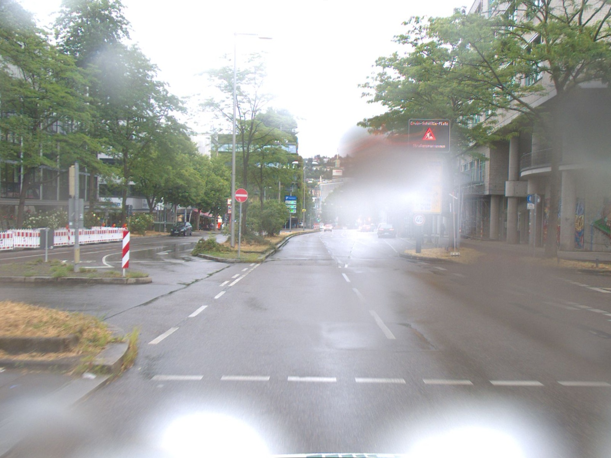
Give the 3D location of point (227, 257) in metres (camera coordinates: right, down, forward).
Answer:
(-3.51, 1.20, 27.75)

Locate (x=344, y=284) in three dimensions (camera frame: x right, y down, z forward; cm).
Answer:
(108, 145, 1699)

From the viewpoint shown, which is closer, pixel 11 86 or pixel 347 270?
pixel 347 270

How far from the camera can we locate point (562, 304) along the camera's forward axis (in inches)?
510

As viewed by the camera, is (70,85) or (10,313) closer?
(10,313)

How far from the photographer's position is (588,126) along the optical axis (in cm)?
2738

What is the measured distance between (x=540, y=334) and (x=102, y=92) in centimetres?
4881

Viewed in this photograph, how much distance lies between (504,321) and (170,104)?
54791 millimetres

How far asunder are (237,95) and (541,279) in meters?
21.4

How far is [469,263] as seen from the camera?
2580 cm

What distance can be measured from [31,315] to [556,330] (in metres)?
7.55

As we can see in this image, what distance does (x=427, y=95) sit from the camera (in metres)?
34.2

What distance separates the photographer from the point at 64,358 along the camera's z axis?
652 centimetres

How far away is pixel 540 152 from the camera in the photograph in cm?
4215

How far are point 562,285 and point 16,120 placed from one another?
30776 millimetres

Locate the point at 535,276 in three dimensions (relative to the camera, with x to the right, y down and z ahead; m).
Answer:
(7.61, 1.50, 20.20)

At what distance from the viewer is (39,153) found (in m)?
35.5

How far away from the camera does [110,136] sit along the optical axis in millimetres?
51822

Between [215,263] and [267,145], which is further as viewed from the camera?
[267,145]

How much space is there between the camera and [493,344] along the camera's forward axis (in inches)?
331

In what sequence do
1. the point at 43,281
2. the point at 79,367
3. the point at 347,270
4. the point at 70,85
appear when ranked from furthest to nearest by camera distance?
the point at 70,85 → the point at 347,270 → the point at 43,281 → the point at 79,367

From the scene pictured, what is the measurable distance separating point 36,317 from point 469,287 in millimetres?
11442

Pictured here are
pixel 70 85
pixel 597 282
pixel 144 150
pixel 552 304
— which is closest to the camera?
pixel 552 304
